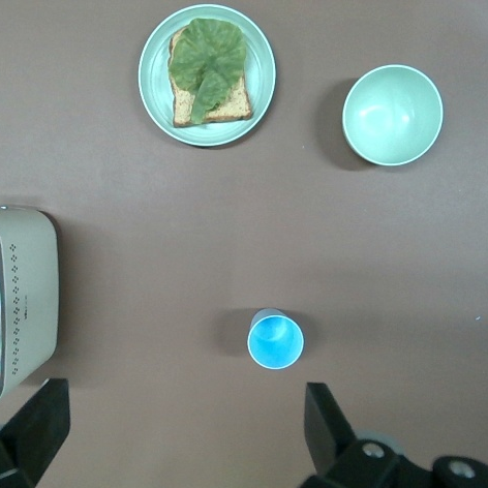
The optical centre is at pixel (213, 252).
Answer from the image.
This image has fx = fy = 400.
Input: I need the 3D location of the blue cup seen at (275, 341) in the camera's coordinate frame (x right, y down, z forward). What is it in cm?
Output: 9.5, 13.6, 61.3
